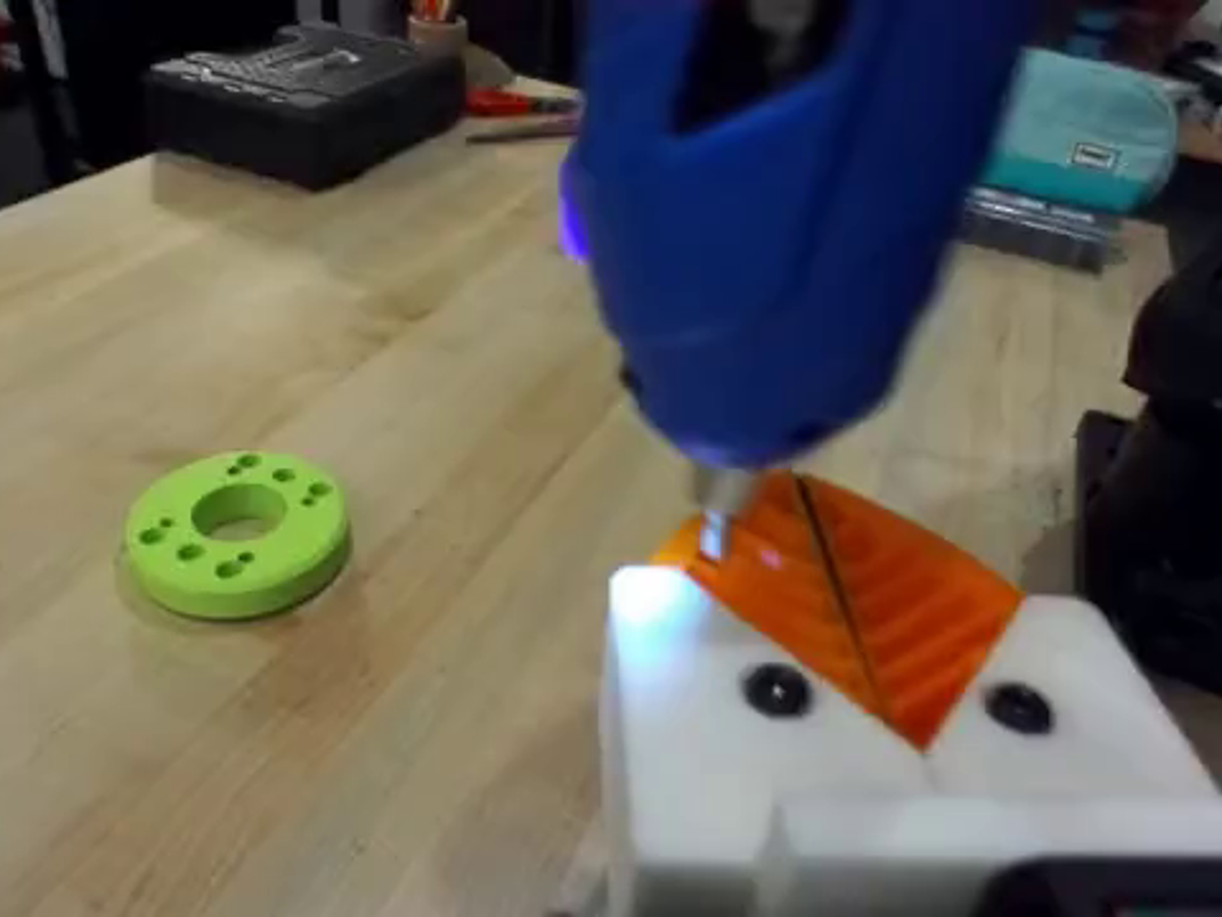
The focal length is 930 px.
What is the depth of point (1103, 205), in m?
0.748
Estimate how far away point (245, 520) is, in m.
0.411
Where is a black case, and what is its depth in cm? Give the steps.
Position in the image: (304, 110)
Opposite edges: (149, 73), (441, 131)
Span in the image = √((441 - 149)² + (131 - 73)²) = 298 px
Real span ≈ 23.5 cm
Depth = focal length · real span / span in the image = 930 · 23.5 / 298 = 73.3 cm
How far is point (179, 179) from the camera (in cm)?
70.3
